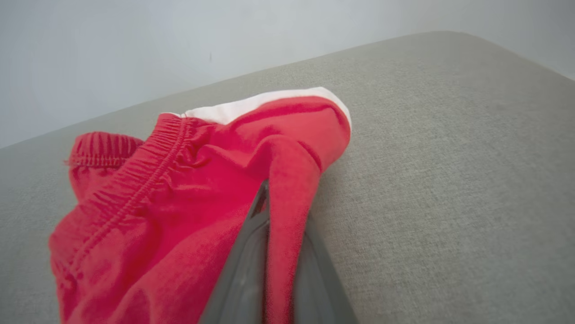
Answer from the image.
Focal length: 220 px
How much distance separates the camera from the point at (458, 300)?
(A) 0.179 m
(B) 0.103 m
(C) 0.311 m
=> (B) 0.103 m
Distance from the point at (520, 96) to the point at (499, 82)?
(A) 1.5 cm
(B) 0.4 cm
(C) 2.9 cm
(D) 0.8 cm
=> (C) 2.9 cm
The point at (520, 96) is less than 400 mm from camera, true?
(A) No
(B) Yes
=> (B) Yes
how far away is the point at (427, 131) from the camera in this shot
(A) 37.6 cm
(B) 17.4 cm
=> (B) 17.4 cm
